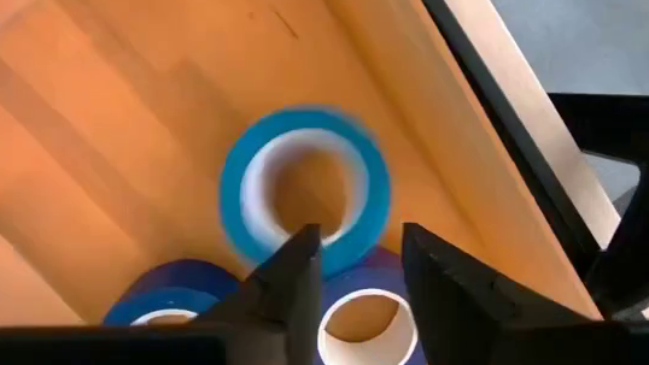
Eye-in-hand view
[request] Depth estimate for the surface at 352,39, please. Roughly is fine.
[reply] 0.16 m.
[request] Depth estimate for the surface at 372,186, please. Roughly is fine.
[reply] 0.14 m.
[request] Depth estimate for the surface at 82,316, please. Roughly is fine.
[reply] 0.18 m.
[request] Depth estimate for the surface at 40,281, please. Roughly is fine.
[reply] 0.17 m.
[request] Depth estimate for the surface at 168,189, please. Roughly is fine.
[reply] 0.17 m.
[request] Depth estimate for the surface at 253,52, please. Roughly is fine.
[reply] 0.16 m.
